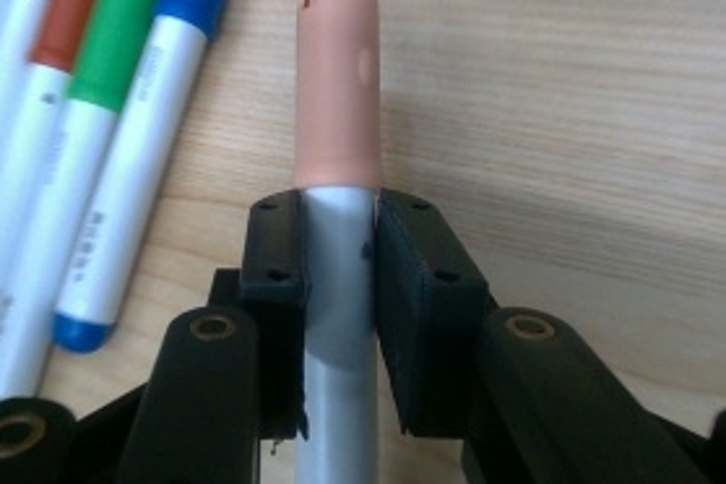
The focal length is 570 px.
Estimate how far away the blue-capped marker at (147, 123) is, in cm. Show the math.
Physical size ≈ 1.4 cm
Endpoints: (124, 115), (176, 133)
Size in pixels = √((176 − 124)² + (133 − 115)²) = 55 px
Distance from the camera = focal length × physical size / size in pixels = 570 × 1.4 / 55 = 14.5 cm
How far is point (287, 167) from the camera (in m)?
0.147
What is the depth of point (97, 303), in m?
0.143
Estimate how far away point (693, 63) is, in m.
0.123
